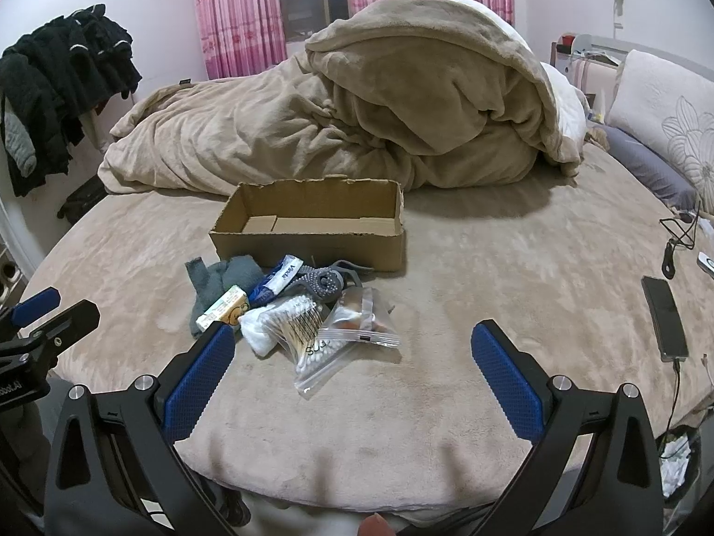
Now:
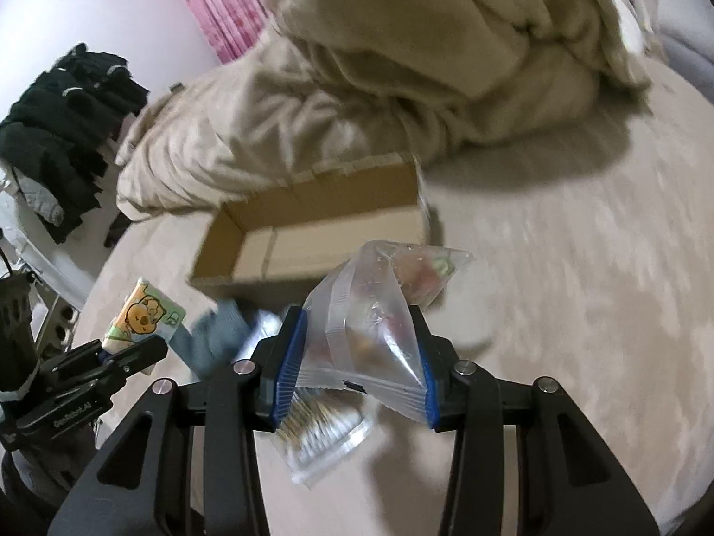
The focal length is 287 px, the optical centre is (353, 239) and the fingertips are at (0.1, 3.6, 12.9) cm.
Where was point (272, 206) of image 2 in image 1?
[281, 195]
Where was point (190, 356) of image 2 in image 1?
[203, 289]
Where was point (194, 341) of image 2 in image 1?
[209, 278]
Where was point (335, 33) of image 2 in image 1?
[368, 88]
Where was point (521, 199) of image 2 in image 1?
[461, 224]
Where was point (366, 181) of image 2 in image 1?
[360, 192]
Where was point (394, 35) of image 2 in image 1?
[405, 102]
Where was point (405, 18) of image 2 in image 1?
[415, 93]
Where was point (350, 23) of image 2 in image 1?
[379, 85]
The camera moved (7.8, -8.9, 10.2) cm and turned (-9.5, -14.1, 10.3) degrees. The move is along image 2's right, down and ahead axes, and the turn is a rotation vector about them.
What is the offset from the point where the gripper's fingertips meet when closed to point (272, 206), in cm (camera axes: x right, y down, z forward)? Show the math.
In image 1: (281, 195)
Lens distortion: small
Without the rotation = (281, 195) rotated by (9.5, 14.1, -10.3) degrees = (341, 155)
Shift in x = 341 - 272 = 69 px
Pixels from centre = 341 - 353 = -12 px
Depth = (focal length × move right - pixels from centre × move ahead) / shift = (287 × 7.8 - (-12) × 10.2) / 69 = (2238.6 - (-122.4)) / 69 = 2361 / 69 = 34.2 cm
Right of the camera ≈ -10.0 cm
Down from the camera ≈ -4.0 cm
From the fingertips = (right, down, depth) - fingertips = (-10.0, -4.0, 34.2) - (0.1, 3.6, 12.9) = (-10.1, -7.6, 21.3) cm
Between the fingers? no
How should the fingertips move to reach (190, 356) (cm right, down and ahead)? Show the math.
In image 1: (203, 289)
Lens distortion: too large to triangulate
Depth ≈ 24.1 cm
Right of the camera ≈ -16.7 cm
Down from the camera ≈ 12.0 cm
From the fingertips = (right, down, depth) - fingertips = (-16.7, 12.0, 24.1) - (0.1, 3.6, 12.9) = (-16.8, 8.4, 11.2) cm
Between the fingers? no
